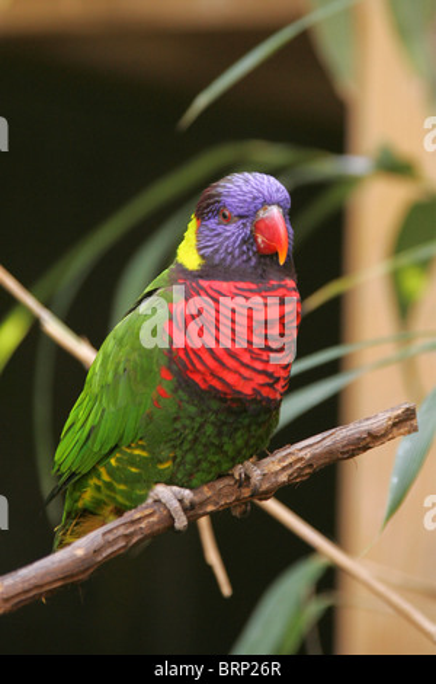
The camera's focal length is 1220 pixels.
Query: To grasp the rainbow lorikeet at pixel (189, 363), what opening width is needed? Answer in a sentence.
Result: Side to side, the width of the rainbow lorikeet at pixel (189, 363) is about 78 mm.
